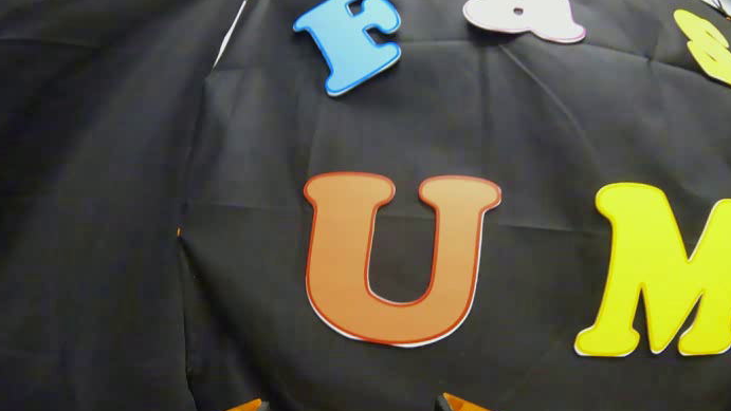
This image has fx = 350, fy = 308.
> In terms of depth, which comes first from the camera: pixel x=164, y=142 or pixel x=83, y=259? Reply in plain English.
Pixel x=83, y=259 sits closer.
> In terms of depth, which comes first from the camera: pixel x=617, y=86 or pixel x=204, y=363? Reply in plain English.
Pixel x=617, y=86 sits closer.
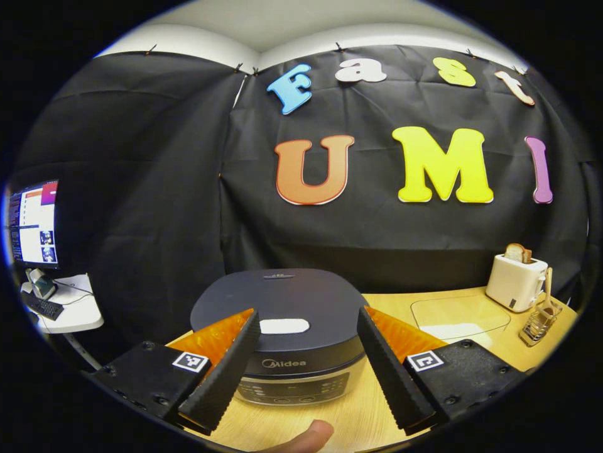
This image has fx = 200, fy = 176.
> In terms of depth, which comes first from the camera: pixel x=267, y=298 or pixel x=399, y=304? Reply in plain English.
Pixel x=267, y=298 sits closer.
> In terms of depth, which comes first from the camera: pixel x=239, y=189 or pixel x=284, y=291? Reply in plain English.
Pixel x=284, y=291 sits closer.
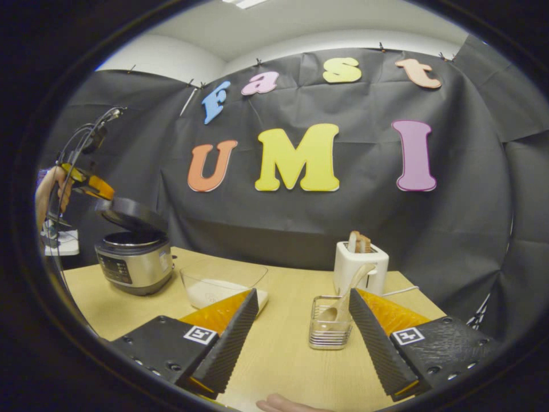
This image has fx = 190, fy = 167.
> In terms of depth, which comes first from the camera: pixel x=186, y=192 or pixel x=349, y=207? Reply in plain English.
Pixel x=349, y=207 sits closer.
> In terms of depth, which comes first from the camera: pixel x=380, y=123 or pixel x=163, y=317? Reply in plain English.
Pixel x=163, y=317 sits closer.
